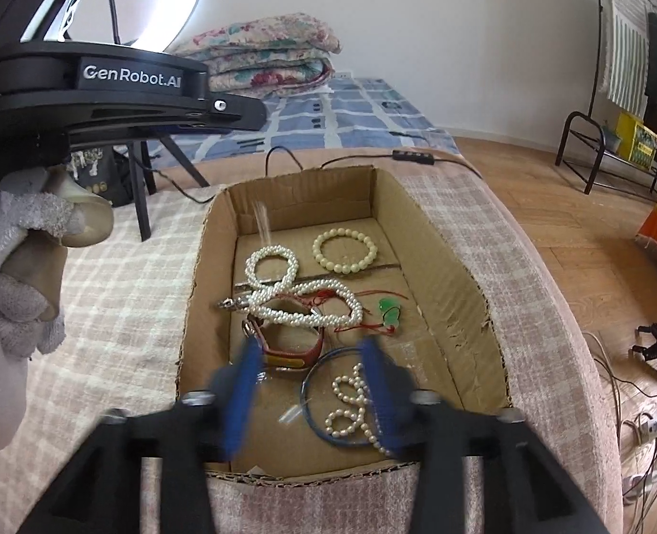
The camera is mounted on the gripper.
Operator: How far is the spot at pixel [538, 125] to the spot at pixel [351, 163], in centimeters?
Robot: Just about 171.4 centimeters.
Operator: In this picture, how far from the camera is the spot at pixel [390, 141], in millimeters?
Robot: The camera is 544 millimeters from the spot at pixel [390, 141].
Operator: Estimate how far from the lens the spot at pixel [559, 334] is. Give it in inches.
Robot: 7.4 inches.
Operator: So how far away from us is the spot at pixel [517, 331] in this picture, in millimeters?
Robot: Its depth is about 204 millimeters.
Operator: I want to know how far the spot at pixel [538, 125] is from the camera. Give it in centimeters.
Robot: It's 131.7 centimeters away.
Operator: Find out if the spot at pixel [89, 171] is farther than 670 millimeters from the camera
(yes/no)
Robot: no
